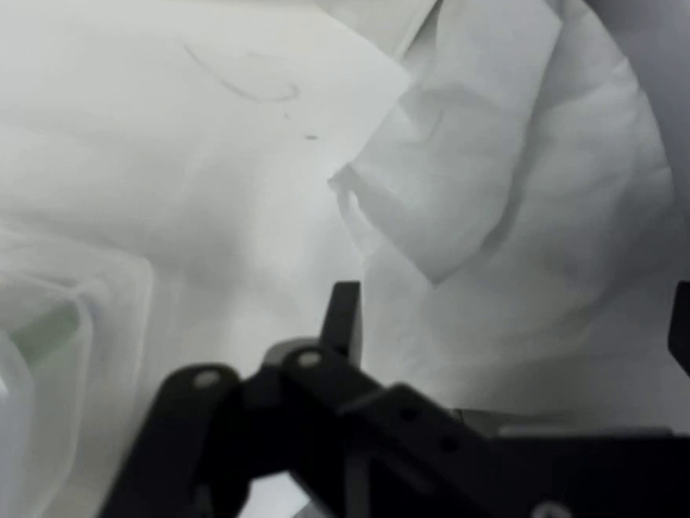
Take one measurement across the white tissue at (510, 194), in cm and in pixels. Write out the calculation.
Real size: about 10.9 cm
Edges: (340, 203), (672, 187)
Size in pixels = sqrt((672 - 340)^2 + (203 - 187)^2) = 332 px
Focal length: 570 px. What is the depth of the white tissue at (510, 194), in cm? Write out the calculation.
Distance = focal length * real size / size in pixels = 570 * 10.9 / 332 = 18.7 cm
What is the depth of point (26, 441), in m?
0.115
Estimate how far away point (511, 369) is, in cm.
20.5
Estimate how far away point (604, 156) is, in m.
0.174
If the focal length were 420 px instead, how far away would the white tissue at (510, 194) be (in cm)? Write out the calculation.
Distance = focal length * real size / size in pixels = 420 * 10.9 / 332 = 13.8 cm
